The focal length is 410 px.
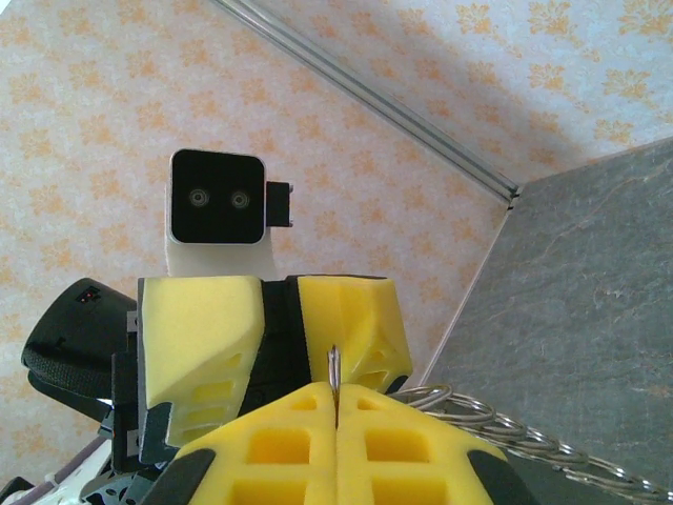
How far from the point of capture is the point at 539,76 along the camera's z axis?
1.793 feet

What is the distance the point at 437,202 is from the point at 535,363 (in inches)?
15.65

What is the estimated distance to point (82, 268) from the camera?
0.69m

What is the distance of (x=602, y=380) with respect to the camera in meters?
0.42

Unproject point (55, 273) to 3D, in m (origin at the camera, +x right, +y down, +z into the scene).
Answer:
(-0.477, 0.040, 0.680)

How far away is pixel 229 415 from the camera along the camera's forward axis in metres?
0.12

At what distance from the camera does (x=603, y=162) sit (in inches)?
23.80

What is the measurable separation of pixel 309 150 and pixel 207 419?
70.2cm

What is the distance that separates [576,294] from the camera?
0.51m

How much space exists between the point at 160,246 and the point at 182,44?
1.191ft

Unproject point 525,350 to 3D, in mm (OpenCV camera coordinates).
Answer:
(243, 134, 539)

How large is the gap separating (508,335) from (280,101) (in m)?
0.56

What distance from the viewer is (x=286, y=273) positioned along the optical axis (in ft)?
2.51

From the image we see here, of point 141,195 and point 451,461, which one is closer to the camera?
point 451,461

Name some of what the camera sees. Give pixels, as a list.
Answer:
- keyring (333, 366)

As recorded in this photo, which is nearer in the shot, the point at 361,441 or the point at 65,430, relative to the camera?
the point at 361,441

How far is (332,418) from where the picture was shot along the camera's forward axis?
0.241ft

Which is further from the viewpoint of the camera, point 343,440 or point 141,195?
point 141,195
